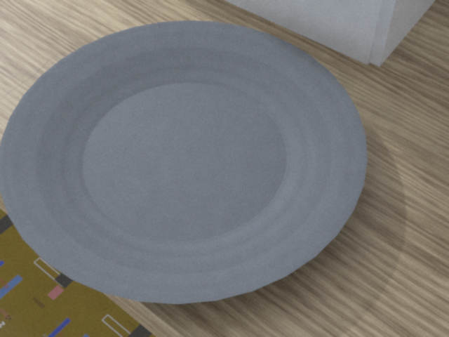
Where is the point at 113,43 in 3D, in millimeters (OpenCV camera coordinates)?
(-85, -96, 499)

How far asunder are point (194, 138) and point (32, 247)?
13.6cm

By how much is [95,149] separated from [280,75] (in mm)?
146

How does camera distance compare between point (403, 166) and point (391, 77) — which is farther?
point (391, 77)

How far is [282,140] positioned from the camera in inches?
18.05

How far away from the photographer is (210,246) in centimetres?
40.2

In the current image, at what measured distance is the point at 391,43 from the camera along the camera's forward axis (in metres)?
0.507

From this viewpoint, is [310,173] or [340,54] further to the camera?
[340,54]

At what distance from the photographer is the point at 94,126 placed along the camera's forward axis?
46.7 centimetres

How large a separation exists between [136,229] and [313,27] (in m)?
0.224

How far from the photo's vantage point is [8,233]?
1203 millimetres

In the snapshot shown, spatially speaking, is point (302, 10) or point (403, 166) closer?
point (403, 166)

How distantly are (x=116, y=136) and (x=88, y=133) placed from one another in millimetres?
20

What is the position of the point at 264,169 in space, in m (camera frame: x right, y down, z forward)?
(0.027, 0.001, 0.442)

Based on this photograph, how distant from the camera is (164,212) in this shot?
0.421m

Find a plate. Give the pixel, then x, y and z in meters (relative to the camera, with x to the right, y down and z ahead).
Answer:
(182,161), at (-0.028, -0.005, 0.447)

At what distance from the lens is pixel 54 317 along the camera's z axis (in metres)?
1.099

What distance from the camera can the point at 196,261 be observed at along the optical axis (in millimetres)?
391
